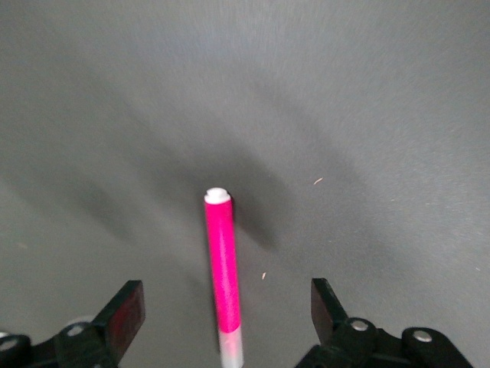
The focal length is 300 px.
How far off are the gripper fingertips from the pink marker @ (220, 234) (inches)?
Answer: around 1.4 in
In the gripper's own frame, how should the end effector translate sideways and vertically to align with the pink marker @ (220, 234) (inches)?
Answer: left: 0.2 in, up: 1.3 in
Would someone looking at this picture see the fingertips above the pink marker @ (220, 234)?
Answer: no
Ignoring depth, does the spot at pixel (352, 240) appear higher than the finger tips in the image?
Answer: yes
